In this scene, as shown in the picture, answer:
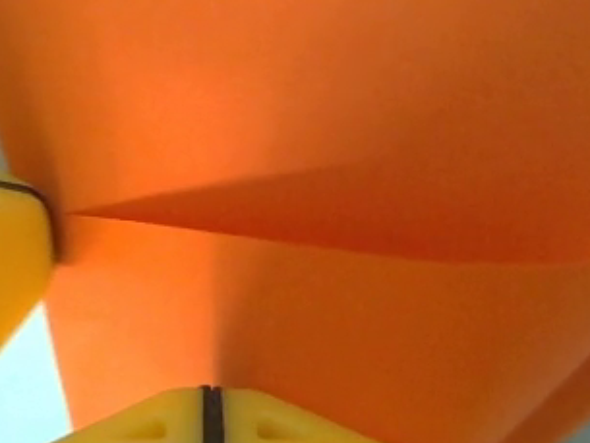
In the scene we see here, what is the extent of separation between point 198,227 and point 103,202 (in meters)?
0.016

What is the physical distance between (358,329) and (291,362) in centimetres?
1.1

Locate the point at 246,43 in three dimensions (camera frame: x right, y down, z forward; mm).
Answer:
(-5, -20, 83)

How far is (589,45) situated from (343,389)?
48mm

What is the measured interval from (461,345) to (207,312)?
1.32 inches

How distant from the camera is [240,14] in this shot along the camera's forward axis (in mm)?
82

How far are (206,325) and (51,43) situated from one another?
4.3cm

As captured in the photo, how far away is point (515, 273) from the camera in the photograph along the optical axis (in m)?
0.078

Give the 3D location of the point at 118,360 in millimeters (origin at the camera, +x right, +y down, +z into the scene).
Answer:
(-27, 21, 115)

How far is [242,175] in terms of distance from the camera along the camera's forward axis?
9.0 centimetres

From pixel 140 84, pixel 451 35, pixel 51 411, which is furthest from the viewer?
pixel 51 411

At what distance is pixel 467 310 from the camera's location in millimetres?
82

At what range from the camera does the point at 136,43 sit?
9.1 centimetres

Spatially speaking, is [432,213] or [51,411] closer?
[432,213]

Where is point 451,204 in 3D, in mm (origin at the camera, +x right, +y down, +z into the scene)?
(15, -2, 79)

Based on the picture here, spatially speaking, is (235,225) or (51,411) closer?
(235,225)

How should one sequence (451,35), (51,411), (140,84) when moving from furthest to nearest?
(51,411)
(140,84)
(451,35)

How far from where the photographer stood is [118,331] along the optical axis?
0.112 m

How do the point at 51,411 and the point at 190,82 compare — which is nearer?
the point at 190,82

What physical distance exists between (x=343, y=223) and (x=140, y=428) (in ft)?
0.101

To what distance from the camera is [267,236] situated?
9.2 cm

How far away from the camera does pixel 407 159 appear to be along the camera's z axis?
79mm

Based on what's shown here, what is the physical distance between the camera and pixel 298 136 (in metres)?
0.084
